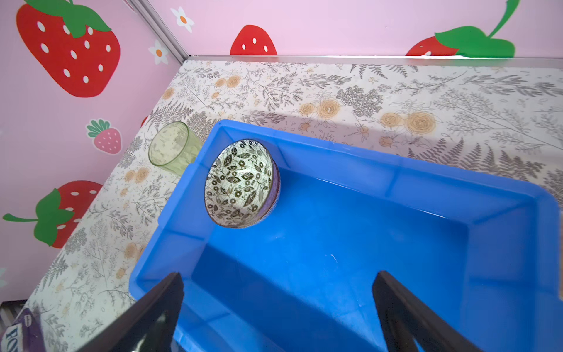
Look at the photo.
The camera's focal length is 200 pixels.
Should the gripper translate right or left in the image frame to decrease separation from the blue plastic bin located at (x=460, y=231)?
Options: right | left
right
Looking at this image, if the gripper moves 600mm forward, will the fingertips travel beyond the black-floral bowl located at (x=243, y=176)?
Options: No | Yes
Yes
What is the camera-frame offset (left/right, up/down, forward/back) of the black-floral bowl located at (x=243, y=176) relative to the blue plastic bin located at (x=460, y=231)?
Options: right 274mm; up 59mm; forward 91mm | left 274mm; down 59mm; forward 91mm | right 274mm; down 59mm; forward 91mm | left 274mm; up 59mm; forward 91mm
left 274mm; up 59mm; forward 91mm
